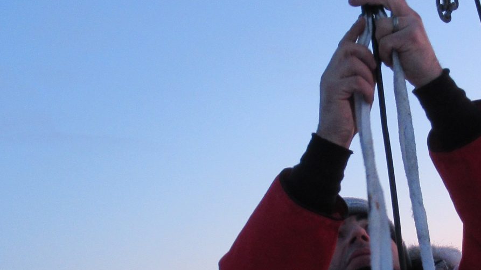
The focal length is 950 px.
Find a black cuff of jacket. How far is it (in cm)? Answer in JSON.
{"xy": [318, 176], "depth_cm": 125.0}
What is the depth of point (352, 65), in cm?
124.0
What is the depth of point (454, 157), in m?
1.301
